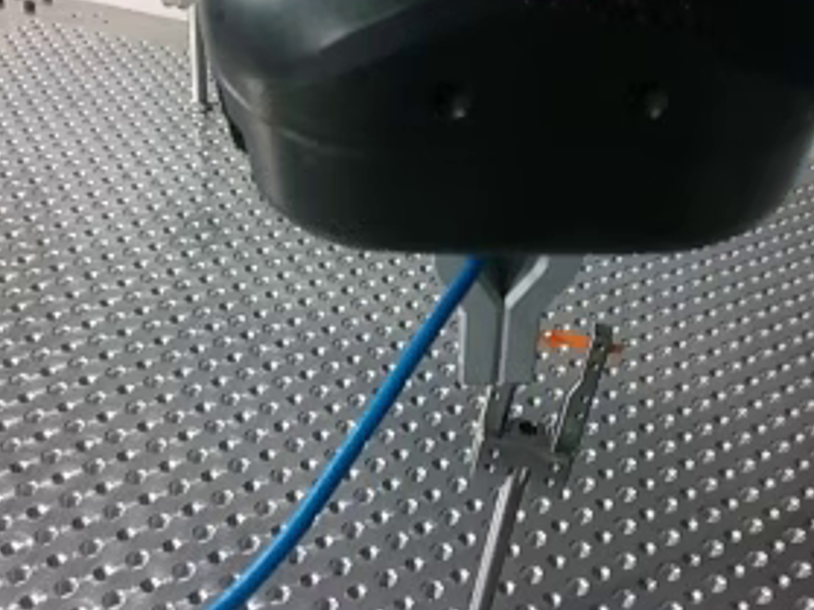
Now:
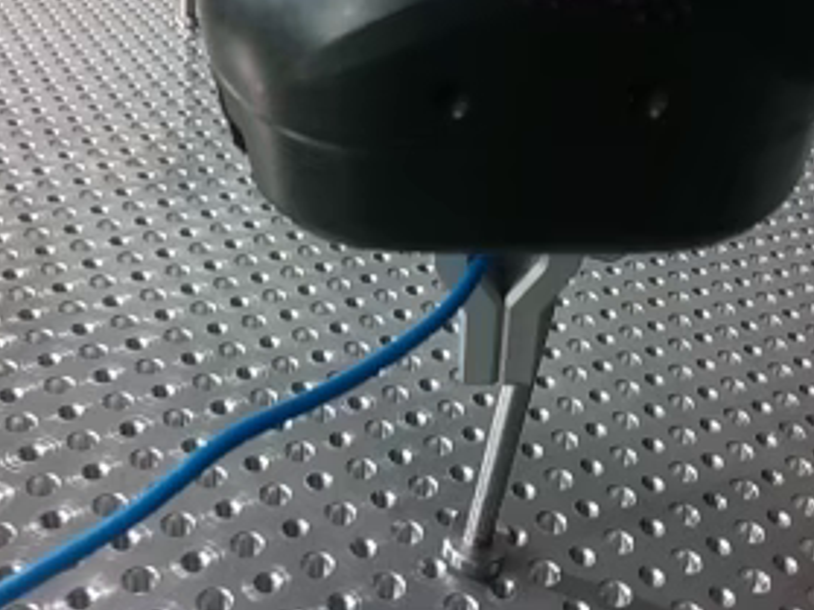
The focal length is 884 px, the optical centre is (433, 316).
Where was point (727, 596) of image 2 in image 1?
out of view
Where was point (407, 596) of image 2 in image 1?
out of view
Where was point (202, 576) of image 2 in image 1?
out of view
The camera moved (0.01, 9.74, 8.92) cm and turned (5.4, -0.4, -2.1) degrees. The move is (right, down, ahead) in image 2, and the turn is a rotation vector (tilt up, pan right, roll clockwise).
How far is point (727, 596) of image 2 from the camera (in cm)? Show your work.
Match in image 1: out of view, so can't triangulate
Depth by eye ≈ 25.4 cm
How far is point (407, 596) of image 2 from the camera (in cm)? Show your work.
Match in image 1: out of view, so can't triangulate
Depth by eye ≈ 23.4 cm
